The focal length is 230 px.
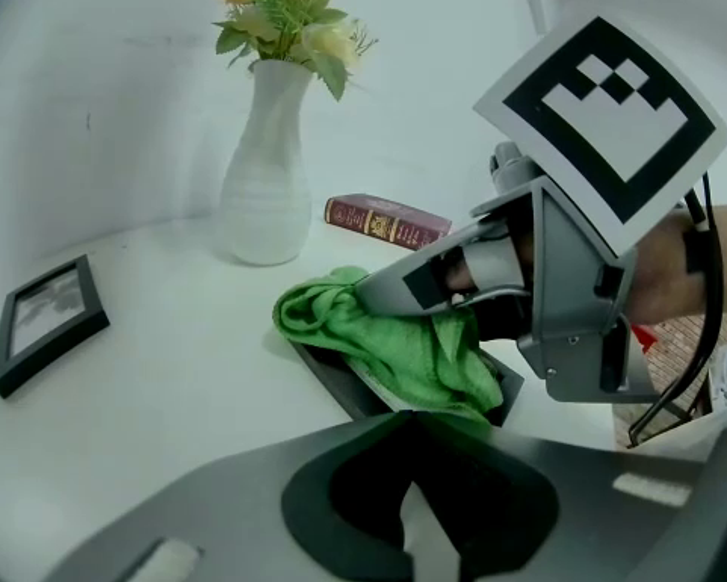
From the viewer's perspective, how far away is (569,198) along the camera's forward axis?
2.50 inches

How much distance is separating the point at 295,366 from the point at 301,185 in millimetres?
179

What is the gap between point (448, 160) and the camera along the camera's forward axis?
82.0cm

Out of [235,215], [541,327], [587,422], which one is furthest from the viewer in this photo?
[235,215]

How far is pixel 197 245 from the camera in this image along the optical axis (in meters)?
0.266

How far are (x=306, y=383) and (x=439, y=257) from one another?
10.8cm

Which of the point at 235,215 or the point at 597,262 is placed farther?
the point at 235,215

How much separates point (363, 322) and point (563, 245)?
0.116 metres

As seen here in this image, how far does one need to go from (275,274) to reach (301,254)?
0.191 ft

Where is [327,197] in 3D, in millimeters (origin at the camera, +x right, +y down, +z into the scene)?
(-91, -224, 537)

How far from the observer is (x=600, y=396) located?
8.0 centimetres

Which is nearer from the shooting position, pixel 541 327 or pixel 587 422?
pixel 541 327

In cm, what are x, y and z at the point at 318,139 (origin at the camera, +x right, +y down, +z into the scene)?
(-10.5, -31.9, 44.6)

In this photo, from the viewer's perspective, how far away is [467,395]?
115 millimetres

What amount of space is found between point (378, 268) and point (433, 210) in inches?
29.87

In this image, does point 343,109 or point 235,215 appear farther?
point 343,109

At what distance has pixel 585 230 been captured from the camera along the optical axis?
62 millimetres

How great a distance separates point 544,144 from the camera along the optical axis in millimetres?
61

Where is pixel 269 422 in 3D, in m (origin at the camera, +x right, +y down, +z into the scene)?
(-0.052, 0.069, 0.110)

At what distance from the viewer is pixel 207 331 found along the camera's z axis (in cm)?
15.7

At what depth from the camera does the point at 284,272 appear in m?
0.245

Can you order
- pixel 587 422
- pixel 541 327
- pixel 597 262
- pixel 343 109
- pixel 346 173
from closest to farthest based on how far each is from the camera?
1. pixel 597 262
2. pixel 541 327
3. pixel 587 422
4. pixel 343 109
5. pixel 346 173

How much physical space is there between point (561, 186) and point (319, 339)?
0.479 ft
